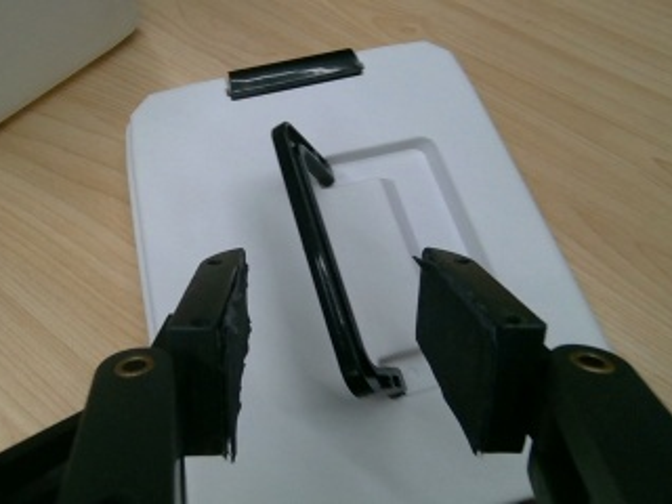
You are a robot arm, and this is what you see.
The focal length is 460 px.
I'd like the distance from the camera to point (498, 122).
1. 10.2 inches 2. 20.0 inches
1
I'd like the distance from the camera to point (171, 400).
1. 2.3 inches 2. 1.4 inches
1
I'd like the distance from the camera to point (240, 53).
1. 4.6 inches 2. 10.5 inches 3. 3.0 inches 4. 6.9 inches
2
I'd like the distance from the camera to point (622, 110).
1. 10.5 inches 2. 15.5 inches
1
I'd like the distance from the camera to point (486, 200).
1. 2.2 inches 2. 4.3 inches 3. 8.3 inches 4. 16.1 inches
3
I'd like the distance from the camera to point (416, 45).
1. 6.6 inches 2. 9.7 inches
2
